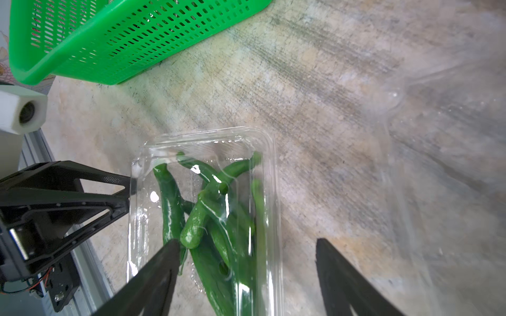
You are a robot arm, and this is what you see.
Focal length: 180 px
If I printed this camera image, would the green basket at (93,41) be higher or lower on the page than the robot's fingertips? higher
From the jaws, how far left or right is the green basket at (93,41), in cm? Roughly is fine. 15 cm left
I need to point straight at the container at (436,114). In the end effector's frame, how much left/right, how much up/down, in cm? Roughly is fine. 14 cm right, 5 cm up
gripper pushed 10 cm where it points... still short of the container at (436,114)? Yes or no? no
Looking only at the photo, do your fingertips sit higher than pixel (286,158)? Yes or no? no
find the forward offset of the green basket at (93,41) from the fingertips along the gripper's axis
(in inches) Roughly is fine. about 5 in
